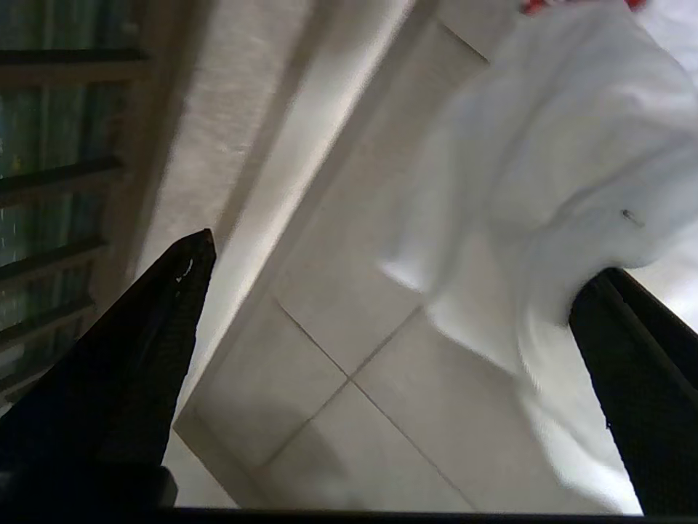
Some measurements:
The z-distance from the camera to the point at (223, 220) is 53.8 centimetres.
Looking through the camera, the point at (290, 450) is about 105.7 centimetres away.
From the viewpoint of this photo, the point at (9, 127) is 38.7 centimetres away.
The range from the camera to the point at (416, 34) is 59.7 centimetres.
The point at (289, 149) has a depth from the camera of 51.5 centimetres.
